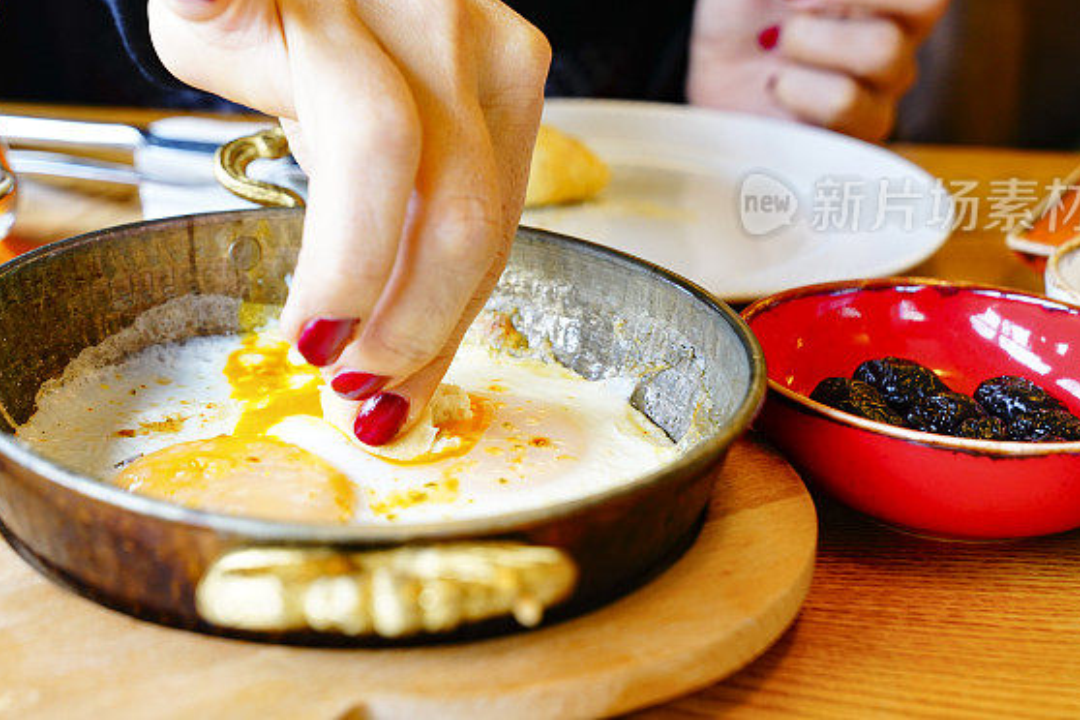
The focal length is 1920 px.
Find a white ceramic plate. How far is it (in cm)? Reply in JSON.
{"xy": [748, 196], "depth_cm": 61.9}
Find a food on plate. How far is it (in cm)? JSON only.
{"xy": [302, 446], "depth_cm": 42.3}
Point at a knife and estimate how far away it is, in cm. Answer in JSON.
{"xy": [144, 150], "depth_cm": 59.4}
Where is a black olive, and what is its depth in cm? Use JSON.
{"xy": [1030, 411], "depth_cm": 42.3}
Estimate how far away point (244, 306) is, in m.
0.475
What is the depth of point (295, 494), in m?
0.396
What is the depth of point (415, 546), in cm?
35.1
